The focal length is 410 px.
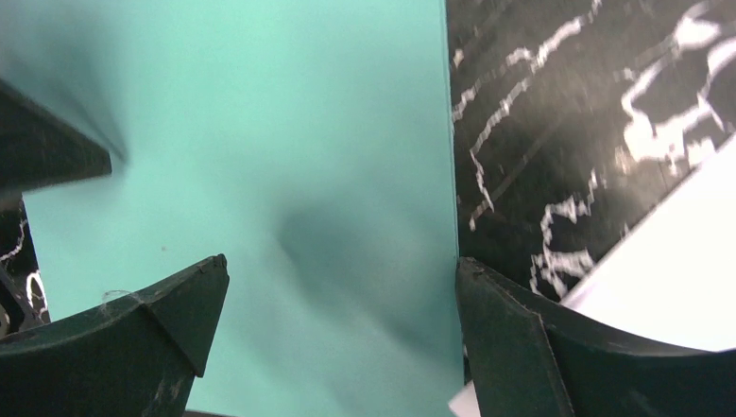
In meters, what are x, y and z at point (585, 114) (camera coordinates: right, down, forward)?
(0.068, -0.029, 0.130)

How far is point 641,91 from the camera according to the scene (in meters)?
0.12

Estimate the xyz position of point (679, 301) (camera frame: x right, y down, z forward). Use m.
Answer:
(0.096, 0.028, 0.126)

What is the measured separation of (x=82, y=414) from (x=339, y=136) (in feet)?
0.39

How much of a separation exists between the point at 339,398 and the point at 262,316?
2.01 inches

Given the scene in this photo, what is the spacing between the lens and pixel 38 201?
0.23 metres

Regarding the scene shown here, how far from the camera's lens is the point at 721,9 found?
0.374 feet

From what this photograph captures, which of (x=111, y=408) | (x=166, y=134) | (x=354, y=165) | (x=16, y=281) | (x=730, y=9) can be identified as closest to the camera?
(x=111, y=408)

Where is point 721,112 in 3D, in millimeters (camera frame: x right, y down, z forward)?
(99, -27, 116)

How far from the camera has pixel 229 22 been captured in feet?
0.56

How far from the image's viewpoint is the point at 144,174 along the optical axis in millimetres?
199

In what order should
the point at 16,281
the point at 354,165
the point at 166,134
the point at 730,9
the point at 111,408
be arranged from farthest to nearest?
the point at 16,281, the point at 166,134, the point at 354,165, the point at 730,9, the point at 111,408

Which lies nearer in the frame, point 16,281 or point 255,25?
point 255,25

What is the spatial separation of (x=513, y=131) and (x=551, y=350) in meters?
0.08

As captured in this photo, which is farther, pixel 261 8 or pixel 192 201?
pixel 192 201

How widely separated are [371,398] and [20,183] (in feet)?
0.54

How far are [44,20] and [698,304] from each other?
305mm

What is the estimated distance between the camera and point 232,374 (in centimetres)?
20.3

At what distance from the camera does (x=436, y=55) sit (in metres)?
0.14

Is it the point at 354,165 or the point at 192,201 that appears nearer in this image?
the point at 354,165

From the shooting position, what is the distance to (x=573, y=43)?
12.9 cm

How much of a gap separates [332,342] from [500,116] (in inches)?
4.51

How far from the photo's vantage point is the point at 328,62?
0.522 feet
